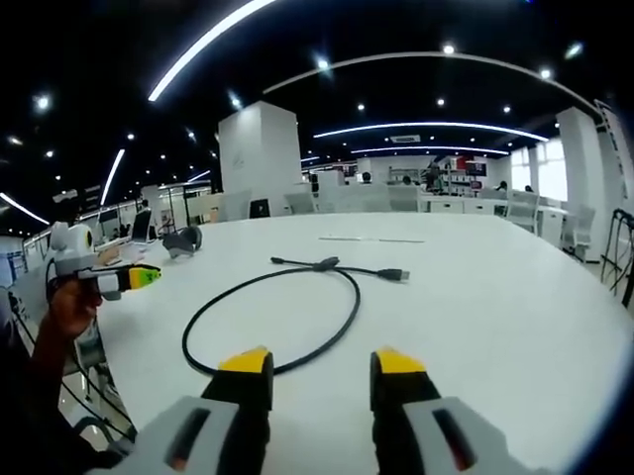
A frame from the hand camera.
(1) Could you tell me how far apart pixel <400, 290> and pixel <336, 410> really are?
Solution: Approximately 7.7 in.
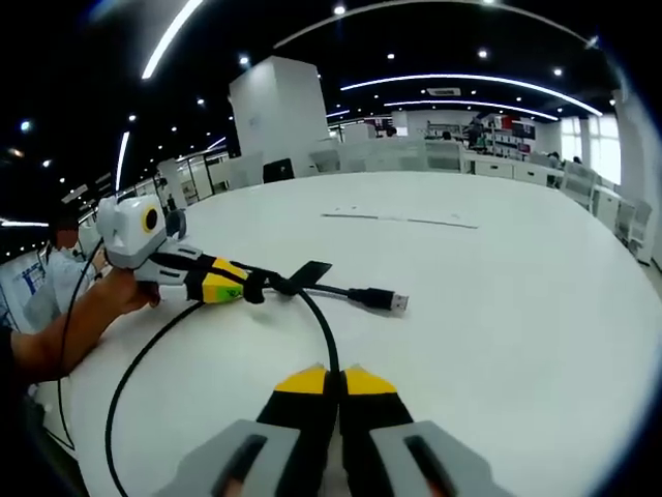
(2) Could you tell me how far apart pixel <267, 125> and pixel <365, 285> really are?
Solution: Approximately 122.4 in.
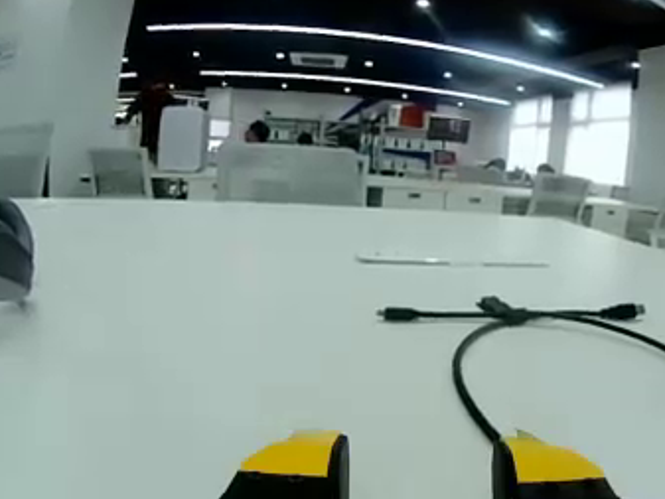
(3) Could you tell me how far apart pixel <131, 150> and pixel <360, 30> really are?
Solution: Approximately 145.8 in.
